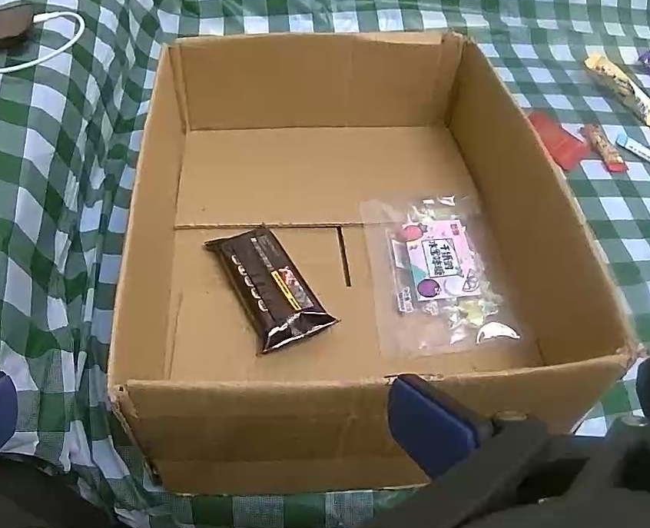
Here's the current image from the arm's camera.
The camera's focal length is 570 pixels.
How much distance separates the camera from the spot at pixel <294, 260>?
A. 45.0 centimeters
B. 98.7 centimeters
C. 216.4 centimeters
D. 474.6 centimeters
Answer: A
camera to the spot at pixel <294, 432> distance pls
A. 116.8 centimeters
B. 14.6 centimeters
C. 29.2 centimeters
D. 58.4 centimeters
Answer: C
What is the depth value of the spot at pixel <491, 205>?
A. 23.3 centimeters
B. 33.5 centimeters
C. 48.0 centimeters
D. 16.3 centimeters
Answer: C
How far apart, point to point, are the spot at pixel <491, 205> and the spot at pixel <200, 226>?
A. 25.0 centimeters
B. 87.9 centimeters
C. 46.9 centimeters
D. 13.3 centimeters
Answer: A
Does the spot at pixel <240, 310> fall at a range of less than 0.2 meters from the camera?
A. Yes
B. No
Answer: B
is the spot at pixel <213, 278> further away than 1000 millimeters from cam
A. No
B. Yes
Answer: A
